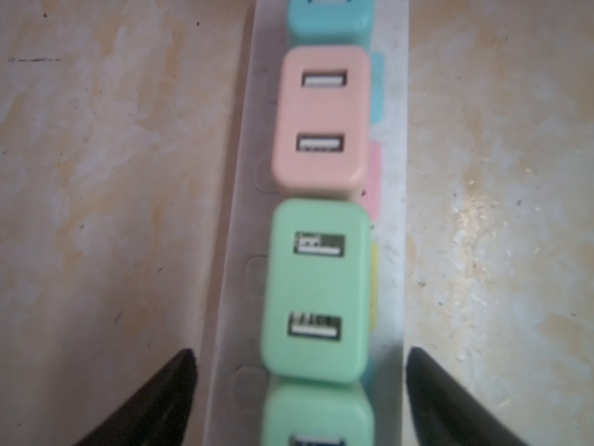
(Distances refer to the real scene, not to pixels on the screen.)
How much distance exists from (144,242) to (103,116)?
0.284 ft

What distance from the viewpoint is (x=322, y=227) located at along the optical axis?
6.3 centimetres

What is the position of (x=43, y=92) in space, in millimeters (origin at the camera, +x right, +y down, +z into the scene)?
(-176, -84, 176)

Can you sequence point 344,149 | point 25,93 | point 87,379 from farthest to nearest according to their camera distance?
point 25,93
point 87,379
point 344,149

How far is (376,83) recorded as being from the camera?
0.375ft

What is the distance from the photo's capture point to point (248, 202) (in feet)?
0.372

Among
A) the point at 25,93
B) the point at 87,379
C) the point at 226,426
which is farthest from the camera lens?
the point at 25,93

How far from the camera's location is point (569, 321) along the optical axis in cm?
11.7

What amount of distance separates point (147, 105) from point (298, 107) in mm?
144

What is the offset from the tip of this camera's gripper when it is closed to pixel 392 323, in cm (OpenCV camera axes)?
(3.7, -1.3, 0.5)

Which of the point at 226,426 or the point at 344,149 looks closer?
the point at 344,149

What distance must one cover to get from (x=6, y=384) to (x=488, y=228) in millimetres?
279

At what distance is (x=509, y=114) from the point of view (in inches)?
5.28

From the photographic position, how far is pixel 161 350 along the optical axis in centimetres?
13.9

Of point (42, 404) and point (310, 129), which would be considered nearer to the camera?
point (310, 129)

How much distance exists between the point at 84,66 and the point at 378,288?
9.13 inches

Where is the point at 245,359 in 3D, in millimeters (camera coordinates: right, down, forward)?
(-21, 52, 104)

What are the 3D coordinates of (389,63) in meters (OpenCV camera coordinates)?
(0.043, -0.070, 0.116)

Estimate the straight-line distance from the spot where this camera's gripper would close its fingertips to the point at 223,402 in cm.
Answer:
3.6

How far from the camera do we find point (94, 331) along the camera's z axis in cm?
14.6

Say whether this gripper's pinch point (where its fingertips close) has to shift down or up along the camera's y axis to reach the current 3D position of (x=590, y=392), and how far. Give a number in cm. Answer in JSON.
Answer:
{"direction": "down", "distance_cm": 2.2}

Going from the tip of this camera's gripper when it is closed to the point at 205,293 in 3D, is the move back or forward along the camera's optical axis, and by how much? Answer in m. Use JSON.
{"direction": "forward", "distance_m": 0.046}

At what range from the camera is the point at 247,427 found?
3.92 inches

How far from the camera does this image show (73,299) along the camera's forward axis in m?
0.150

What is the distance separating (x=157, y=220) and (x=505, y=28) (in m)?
0.229

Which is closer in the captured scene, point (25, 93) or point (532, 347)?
point (532, 347)

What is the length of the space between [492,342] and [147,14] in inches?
11.00
